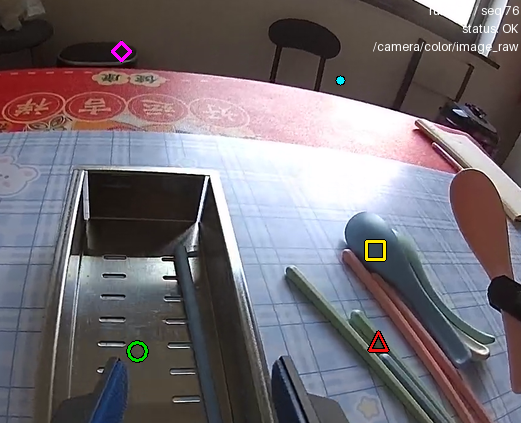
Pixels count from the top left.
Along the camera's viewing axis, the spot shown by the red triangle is 23 cm out.
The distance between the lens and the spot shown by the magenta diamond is 102 cm.
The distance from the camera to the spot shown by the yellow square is 28 cm.
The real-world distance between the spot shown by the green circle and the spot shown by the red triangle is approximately 15 cm.
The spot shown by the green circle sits 18 cm from the camera.
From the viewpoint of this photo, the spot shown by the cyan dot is 141 cm away.
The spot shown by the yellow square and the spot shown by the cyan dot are 128 cm apart.
